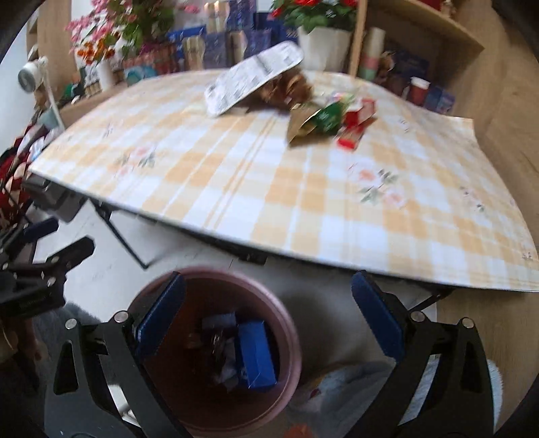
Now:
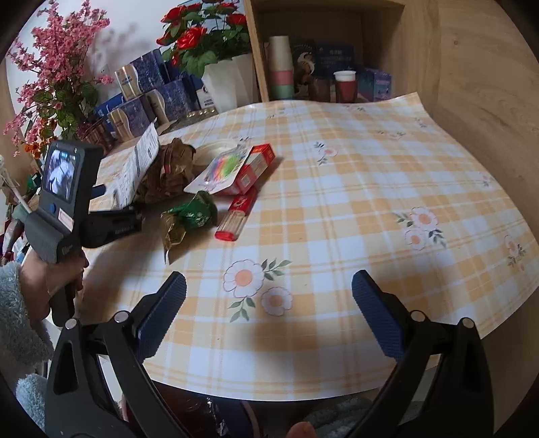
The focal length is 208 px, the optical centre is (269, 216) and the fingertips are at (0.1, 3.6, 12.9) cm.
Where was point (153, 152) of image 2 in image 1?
[295, 60]
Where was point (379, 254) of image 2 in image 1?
[452, 198]
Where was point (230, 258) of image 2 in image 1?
[353, 159]
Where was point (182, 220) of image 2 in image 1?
[314, 118]
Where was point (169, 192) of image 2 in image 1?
[290, 100]
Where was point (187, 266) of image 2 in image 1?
[311, 155]
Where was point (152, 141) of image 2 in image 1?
[293, 53]
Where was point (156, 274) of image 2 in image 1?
[272, 153]
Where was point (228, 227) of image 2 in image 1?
[350, 139]
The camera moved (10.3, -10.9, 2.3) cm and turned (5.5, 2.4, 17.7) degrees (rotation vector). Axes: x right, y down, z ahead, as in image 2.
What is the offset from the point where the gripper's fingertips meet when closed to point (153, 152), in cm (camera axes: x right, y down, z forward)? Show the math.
Same point in image 1: (295, 60)
Lens distortion: too large to triangulate
Estimated depth ≈ 21.8 cm
Right of the camera ≈ -14.4 cm
Down from the camera ≈ -7.8 cm
Offset = (right, down, depth) - fingertips = (-14.4, -7.8, 21.8) - (0.1, 3.6, 12.9) = (-14.5, -11.4, 8.9) cm
If I closed now, would that point be between the fingertips? no
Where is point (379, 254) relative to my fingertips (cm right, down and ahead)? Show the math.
Same point in image 1: (452, 198)
Lens distortion: too large to triangulate
Estimated depth ≈ 17.7 cm
Right of the camera ≈ 10.5 cm
Down from the camera ≈ 3.7 cm
Offset = (right, down, depth) - fingertips = (10.5, 3.7, 17.7) - (0.1, 3.6, 12.9) = (10.4, 0.1, 4.8) cm
If I closed now, would that point be between the fingertips? no
